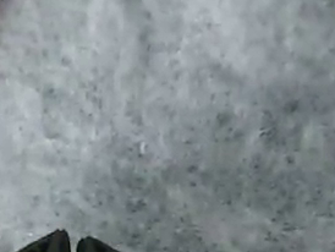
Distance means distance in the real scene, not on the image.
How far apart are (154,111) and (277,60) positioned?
0.033m

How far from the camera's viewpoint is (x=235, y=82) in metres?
0.141

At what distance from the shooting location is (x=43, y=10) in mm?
130

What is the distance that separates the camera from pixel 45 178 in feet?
0.441

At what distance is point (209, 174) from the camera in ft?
0.468

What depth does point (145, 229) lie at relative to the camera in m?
0.141

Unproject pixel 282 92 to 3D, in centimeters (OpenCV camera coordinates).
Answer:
(2.8, -0.8, 14.4)

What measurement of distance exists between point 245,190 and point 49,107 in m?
0.054

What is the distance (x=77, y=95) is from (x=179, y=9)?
0.105ft

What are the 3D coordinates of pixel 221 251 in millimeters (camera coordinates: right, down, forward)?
(14, 33, 146)

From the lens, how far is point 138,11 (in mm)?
134

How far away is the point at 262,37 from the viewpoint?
14.2 centimetres

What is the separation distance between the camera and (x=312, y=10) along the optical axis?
0.144m

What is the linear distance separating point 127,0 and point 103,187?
4.6cm

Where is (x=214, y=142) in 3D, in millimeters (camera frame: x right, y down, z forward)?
(12, 4, 142)

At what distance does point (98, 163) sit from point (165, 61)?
1.17 inches

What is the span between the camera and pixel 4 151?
0.131 m

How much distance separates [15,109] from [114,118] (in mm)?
24
